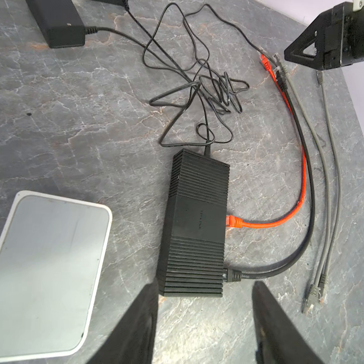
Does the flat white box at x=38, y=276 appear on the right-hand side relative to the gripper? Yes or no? No
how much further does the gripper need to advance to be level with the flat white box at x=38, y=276 Estimated 4.4 centimetres.
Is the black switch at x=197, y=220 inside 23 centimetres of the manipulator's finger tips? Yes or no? Yes
